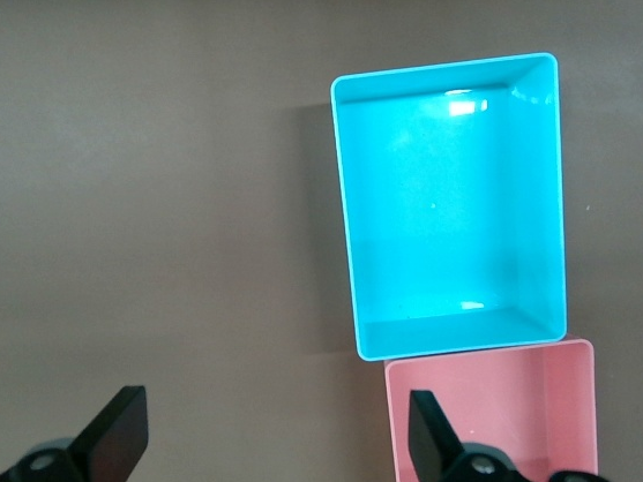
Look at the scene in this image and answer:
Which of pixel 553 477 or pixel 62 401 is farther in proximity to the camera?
pixel 62 401

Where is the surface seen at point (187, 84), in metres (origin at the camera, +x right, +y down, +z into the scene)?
(-0.173, -0.201, 0.567)

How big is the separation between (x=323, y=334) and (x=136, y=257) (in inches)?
10.86

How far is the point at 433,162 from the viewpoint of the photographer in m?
0.585

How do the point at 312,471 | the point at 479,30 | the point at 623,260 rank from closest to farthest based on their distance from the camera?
the point at 479,30
the point at 623,260
the point at 312,471

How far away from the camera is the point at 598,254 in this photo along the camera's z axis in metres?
0.603

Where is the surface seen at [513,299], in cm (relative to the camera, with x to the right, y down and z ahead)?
(25.9, 7.9, 61.0)

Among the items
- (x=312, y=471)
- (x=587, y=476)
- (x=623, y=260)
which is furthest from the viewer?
(x=312, y=471)

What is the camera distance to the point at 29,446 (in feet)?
2.091

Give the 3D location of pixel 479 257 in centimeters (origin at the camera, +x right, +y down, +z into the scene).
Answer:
(21.2, 2.2, 60.3)

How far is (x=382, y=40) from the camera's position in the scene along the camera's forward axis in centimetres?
56.2

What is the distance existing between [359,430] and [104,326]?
0.388m

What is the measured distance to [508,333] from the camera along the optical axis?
0.539 metres

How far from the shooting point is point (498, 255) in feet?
1.977

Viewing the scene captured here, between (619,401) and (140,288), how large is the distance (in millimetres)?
686

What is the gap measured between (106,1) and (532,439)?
2.707ft

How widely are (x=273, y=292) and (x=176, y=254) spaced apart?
0.462 ft

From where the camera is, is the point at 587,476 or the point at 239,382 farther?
the point at 239,382

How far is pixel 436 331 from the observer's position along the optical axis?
57.0 centimetres

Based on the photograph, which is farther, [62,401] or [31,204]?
[62,401]

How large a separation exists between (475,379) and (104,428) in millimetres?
593

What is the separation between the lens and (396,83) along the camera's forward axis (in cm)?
51.6

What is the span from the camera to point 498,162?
58.5 centimetres
